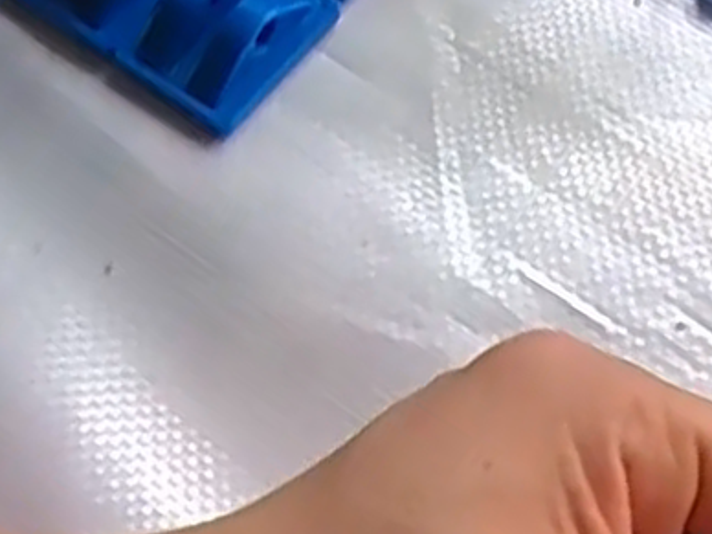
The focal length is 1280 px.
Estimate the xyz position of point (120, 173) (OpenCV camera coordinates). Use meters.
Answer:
(-0.052, -0.021, 0.289)

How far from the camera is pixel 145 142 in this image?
0.963 ft

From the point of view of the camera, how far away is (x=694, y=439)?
0.193 m

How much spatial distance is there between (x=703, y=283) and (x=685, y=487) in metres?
0.092

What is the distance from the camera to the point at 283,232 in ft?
0.930

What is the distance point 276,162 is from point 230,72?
23 mm

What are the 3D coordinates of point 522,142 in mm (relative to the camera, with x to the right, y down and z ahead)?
(39, -29, 294)

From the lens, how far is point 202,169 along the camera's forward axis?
0.292m

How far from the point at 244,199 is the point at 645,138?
0.307ft

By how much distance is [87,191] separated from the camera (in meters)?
0.288

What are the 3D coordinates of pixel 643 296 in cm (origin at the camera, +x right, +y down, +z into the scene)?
(6.2, 0.6, 27.4)

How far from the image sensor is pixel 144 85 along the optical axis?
299mm

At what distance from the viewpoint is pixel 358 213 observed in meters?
0.285

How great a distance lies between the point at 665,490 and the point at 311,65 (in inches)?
5.92

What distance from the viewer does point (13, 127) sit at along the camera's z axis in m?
0.297

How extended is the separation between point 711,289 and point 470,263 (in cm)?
5.3

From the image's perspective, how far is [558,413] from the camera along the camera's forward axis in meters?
0.190

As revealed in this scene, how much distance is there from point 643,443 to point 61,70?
0.174 meters
